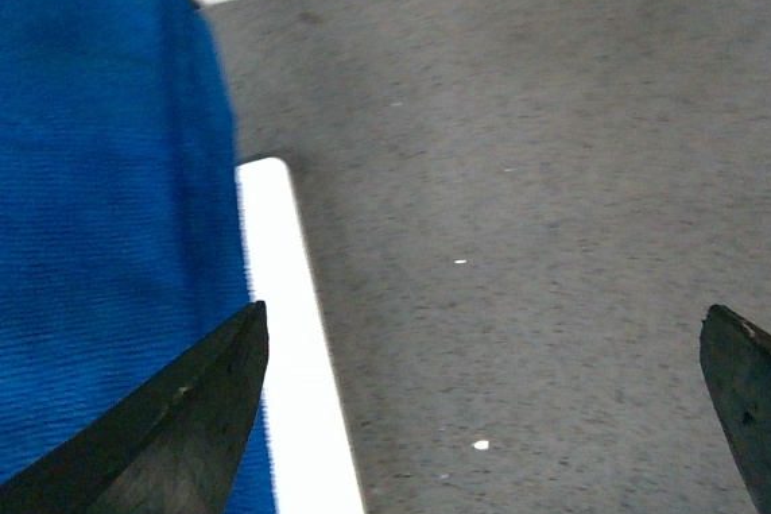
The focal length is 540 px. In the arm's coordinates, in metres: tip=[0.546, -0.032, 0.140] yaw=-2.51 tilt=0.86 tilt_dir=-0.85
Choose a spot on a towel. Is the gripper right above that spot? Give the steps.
Towel: pixel (121, 240)
Where the gripper would land: (475, 372)
Offset right in the image ≈ -0.119 m
Offset up in the image ≈ 0.034 m
Image right, in the arm's axes = (cos(yaw), sin(yaw)) = (cos(-2.51), sin(-2.51)) = (-0.807, -0.590)
Image up, in the arm's axes = (-sin(yaw), cos(yaw)) = (0.590, -0.807)
Move = offset right × image right + offset up × image up = -0.119 × (-0.807, -0.590) + 0.034 × (0.590, -0.807) = (0.116, 0.043) m
New position = tip + move = (0.546, -0.032) + (0.116, 0.043) = (0.662, 0.011) m
Distance to move = √(0.116² + 0.043²) = 0.124 m
Lined up (within 0.02 m)? 0.124 ≥ 0.02, so no
